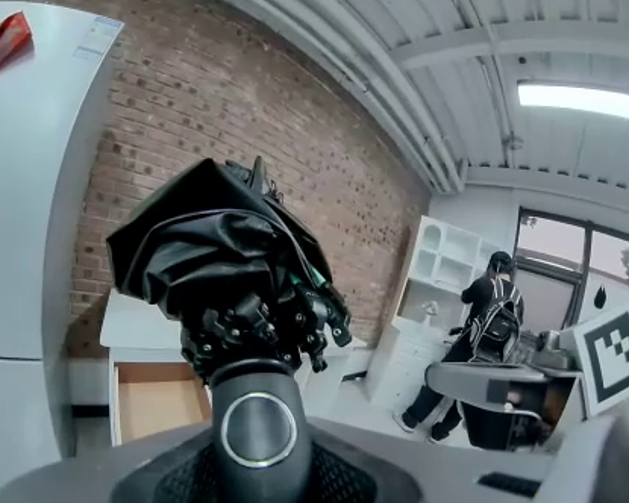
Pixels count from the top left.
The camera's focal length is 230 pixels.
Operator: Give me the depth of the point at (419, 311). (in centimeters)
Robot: The depth is 246.8 centimeters.
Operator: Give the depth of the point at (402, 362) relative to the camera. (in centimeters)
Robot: Looks like 190.9 centimeters.
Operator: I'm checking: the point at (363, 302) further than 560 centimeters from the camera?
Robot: no
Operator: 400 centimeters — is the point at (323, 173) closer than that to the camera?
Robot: yes
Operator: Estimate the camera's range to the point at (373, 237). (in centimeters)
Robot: 224.4 centimeters, roughly.
